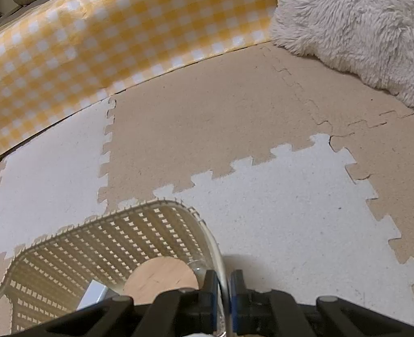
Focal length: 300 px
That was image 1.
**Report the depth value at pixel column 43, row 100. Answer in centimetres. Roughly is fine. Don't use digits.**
fifty-three centimetres

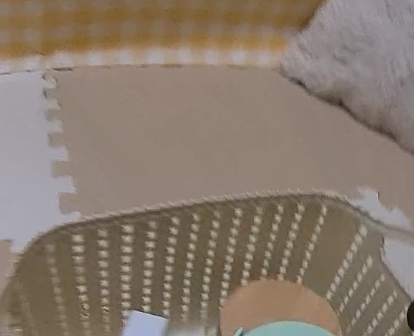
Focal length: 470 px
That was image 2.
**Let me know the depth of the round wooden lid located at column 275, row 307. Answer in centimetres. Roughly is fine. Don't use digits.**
twenty-five centimetres

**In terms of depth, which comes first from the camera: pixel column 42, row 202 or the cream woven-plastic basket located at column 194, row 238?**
the cream woven-plastic basket located at column 194, row 238

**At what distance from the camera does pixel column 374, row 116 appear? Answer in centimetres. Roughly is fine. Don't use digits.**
fifty-four centimetres

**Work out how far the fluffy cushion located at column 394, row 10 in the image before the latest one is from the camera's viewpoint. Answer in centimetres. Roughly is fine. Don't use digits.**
twenty-six centimetres

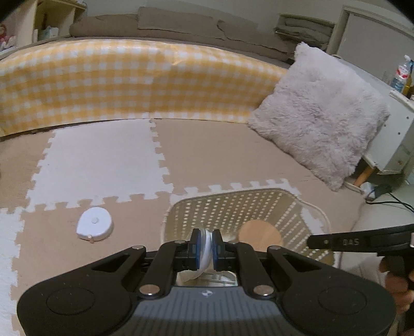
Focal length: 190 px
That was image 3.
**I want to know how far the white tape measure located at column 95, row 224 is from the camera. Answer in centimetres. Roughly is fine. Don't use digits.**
twenty-five centimetres

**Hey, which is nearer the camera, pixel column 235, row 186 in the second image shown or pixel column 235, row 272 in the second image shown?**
pixel column 235, row 272 in the second image shown

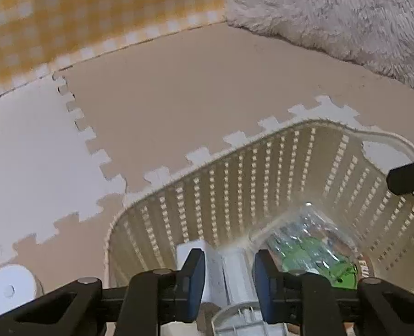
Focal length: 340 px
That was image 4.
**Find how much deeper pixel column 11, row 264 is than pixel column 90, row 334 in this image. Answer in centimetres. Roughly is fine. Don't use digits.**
nineteen centimetres

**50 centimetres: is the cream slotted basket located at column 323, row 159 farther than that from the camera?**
no

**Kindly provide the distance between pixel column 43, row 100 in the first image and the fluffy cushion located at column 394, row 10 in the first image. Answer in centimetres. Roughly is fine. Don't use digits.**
sixty centimetres

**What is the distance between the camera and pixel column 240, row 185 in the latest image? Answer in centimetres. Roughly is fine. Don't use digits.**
twenty-four centimetres

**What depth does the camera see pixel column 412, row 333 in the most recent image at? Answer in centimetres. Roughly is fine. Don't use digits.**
six centimetres

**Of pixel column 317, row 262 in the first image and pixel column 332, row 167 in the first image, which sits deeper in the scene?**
pixel column 332, row 167 in the first image

